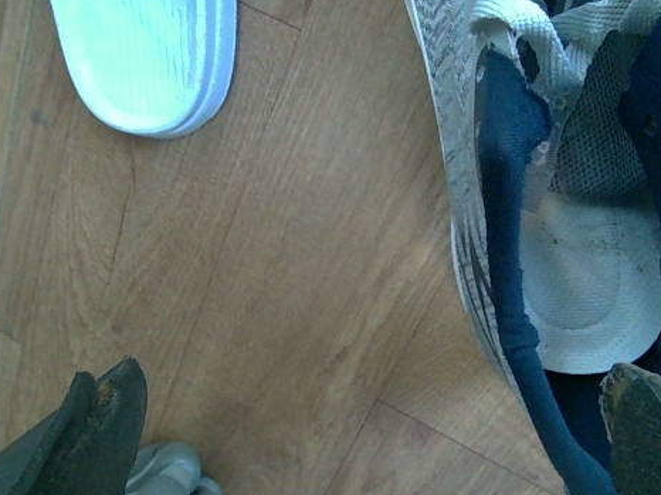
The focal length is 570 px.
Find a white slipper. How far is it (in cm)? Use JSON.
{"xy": [151, 10], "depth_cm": 24.5}
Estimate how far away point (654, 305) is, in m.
0.18
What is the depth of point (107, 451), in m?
0.08
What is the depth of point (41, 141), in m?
0.30
